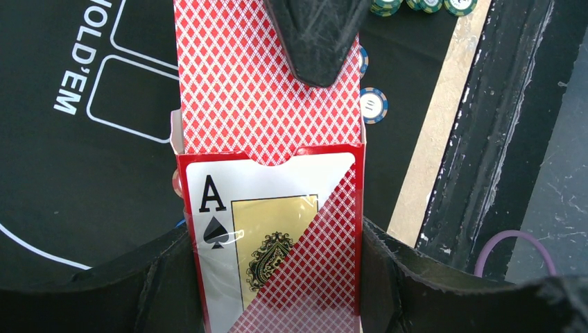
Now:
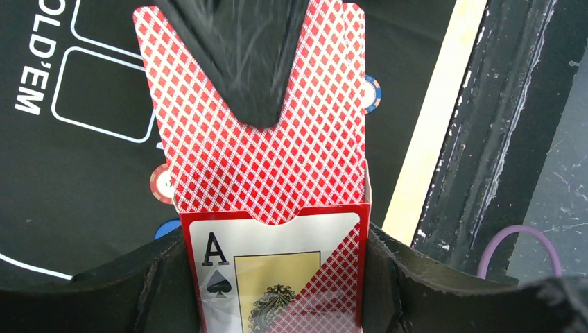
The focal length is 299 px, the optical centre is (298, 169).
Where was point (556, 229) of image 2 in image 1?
[551, 237]
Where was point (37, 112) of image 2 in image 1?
[73, 112]
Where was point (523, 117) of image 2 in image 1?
[518, 131]
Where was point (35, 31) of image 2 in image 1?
[78, 40]
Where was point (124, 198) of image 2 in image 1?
[146, 194]
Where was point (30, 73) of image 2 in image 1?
[70, 77]
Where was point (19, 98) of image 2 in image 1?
[58, 99]
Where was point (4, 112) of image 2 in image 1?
[43, 111]
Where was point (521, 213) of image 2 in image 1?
[518, 220]
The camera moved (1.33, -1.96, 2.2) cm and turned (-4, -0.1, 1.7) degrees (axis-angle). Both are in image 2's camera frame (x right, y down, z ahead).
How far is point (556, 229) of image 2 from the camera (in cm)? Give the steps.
Match in image 1: (551, 237)
Lens distortion: small
With the camera's turn undone = (551, 237) rotated by (4, 0.1, -1.7) degrees = (550, 208)
Disparity in y = 208 - 229 = -21 px
Pixels from centre = 208 - 169 = 39 px
Depth = (focal length * move down - pixels from centre * move ahead) / disparity = (299 * (-1.96) - 39 * 2.2) / (-21) = (-586.04 - 85.8) / (-21) = -671.84 / (-21) = 32.0 cm
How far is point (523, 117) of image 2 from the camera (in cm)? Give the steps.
Match in image 1: (518, 131)
Lens distortion: small
With the camera's turn undone = (518, 131) rotated by (4, 0.1, -1.7) degrees = (520, 103)
Disparity in y = 103 - 117 = -14 px
Pixels from centre = 103 - 169 = -66 px
Depth = (focal length * move down - pixels from centre * move ahead) / disparity = (299 * (-1.96) - (-66) * 2.2) / (-14) = (-586.04 - (-145.2)) / (-14) = -440.84 / (-14) = 31.5 cm
